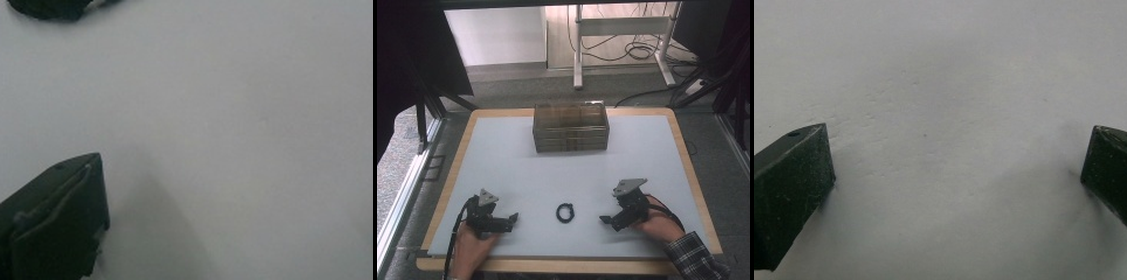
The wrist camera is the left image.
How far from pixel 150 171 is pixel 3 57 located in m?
0.08

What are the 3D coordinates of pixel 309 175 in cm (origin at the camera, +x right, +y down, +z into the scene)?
(3.9, 1.1, 10.0)

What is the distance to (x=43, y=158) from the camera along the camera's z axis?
0.380 feet

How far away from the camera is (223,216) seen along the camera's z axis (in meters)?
0.10

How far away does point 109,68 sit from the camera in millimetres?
129

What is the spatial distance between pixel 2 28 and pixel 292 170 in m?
0.13

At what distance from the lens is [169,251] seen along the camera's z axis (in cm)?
9.6

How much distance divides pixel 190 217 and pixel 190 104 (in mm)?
40

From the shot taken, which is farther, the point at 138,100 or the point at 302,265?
the point at 138,100

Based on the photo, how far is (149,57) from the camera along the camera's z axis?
129 millimetres

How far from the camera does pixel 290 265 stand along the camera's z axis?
0.09 metres

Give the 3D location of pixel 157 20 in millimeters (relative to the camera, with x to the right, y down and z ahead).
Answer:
(-11, -48, 138)

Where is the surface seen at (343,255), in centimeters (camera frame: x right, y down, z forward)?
(4.4, 3.3, 8.8)

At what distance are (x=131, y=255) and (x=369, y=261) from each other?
67 mm

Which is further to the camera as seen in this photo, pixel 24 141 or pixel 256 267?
pixel 24 141

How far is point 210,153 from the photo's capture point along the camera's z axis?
0.354 ft

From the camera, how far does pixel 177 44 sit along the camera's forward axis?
0.428 feet

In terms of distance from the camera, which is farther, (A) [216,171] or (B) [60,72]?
(B) [60,72]

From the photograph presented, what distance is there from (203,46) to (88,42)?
0.149 ft

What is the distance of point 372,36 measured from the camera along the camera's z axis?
121 millimetres

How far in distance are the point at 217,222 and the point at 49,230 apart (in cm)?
4.8
